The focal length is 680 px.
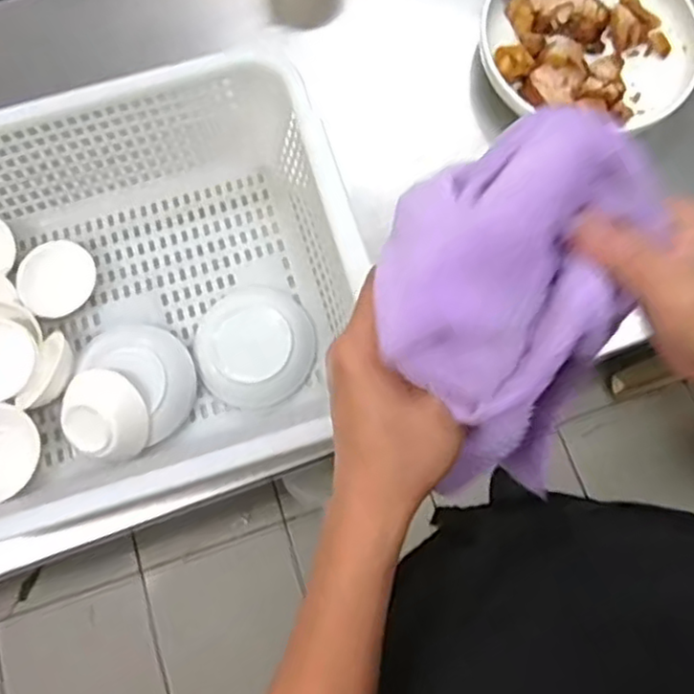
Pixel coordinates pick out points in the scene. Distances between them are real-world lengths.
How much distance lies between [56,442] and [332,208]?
13.00 inches

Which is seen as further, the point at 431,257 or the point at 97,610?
the point at 97,610

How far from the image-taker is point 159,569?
1.44 metres

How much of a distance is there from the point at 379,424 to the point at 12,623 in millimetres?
1351

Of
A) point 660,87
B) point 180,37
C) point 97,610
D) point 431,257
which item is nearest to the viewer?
point 431,257

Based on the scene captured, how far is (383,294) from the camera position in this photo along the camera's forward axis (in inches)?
12.14

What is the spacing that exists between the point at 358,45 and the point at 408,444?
1.921ft

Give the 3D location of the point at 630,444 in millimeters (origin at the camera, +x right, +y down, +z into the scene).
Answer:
(587, 198, 1419)

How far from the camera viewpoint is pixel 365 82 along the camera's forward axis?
76.2cm

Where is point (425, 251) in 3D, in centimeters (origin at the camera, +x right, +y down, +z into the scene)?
(3.5, -4.3, 29.5)

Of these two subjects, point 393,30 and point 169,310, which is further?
point 393,30

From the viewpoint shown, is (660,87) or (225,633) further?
(225,633)

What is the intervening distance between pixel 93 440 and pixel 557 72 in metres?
0.56

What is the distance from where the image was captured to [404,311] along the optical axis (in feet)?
0.98

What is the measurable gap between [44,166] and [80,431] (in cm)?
25.1

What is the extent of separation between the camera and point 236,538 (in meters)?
1.47

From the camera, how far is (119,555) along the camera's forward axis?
4.702 feet

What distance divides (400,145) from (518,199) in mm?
465

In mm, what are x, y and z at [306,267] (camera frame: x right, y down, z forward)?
(-38, -78, 652)

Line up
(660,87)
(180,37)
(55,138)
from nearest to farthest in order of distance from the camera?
(55,138), (660,87), (180,37)

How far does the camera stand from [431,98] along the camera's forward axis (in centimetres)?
74.5

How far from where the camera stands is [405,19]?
2.532ft

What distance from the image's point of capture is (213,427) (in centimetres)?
62.8
